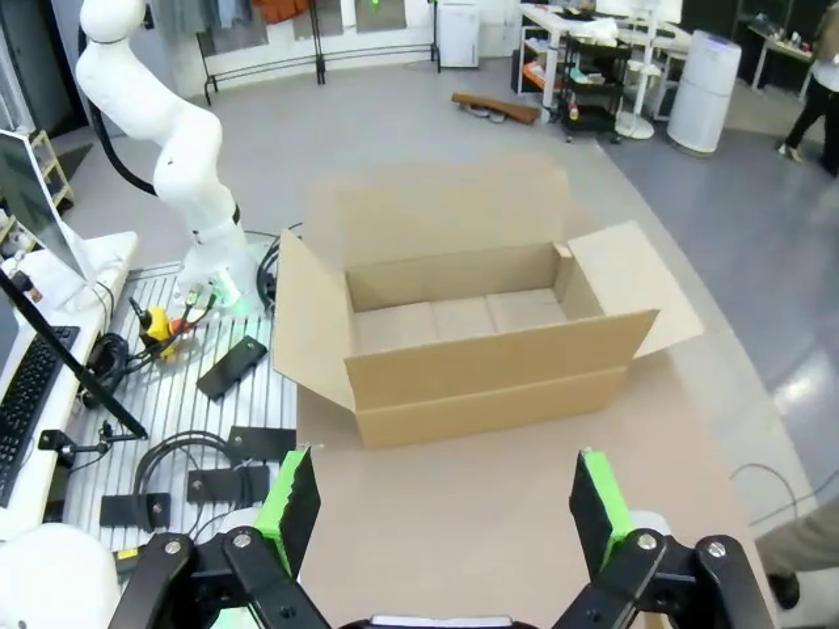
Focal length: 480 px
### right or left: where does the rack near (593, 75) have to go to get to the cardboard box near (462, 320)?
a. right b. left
b

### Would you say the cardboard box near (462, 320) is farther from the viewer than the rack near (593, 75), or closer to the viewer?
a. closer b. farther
a

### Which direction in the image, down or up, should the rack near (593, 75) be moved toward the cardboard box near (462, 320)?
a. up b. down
b

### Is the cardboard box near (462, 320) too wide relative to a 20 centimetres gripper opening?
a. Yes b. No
a

